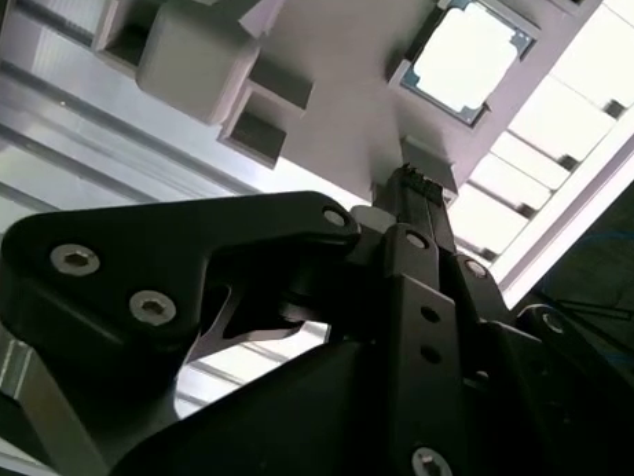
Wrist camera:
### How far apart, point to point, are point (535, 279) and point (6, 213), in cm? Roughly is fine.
36

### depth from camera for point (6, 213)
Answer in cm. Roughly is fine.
37

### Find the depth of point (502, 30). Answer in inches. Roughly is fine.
11

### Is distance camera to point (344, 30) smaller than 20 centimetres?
No

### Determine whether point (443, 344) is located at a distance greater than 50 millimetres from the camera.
Yes

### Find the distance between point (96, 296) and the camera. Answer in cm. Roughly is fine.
8

